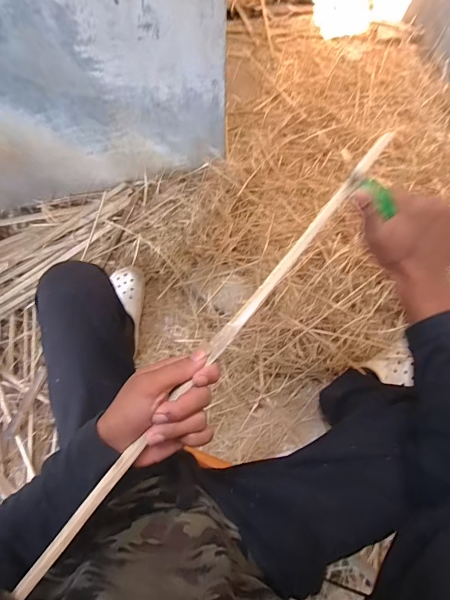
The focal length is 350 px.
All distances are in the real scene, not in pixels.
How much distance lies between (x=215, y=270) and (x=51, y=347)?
1.622 feet

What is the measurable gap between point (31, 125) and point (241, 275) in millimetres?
566

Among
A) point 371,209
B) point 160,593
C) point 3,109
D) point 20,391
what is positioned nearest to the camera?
point 160,593

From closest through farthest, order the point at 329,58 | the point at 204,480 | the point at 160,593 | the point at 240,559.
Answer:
the point at 160,593 < the point at 240,559 < the point at 204,480 < the point at 329,58

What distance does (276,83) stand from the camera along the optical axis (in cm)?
113.7

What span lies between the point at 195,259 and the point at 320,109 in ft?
1.983

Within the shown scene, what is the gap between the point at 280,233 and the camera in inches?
32.88

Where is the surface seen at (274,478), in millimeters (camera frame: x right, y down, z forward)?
(70, 253, 487)

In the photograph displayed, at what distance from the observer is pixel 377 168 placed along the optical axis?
0.833 meters

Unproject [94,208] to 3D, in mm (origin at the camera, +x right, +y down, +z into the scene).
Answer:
(-362, -251, 960)

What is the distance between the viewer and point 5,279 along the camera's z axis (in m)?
0.902

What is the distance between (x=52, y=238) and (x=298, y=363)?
2.358 feet

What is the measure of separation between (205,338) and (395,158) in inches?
24.61

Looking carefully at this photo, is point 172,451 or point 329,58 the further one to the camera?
point 329,58

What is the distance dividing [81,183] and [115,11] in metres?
0.461

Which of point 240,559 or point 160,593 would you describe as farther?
point 240,559

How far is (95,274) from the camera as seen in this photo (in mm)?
507

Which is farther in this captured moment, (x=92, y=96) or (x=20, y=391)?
(x=20, y=391)

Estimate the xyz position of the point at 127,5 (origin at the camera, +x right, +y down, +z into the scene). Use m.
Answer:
(-0.160, -0.479, 0.575)

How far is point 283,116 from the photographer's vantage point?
1.039m

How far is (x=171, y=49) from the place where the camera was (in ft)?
2.180

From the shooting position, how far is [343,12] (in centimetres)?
120.7

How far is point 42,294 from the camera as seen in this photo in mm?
458
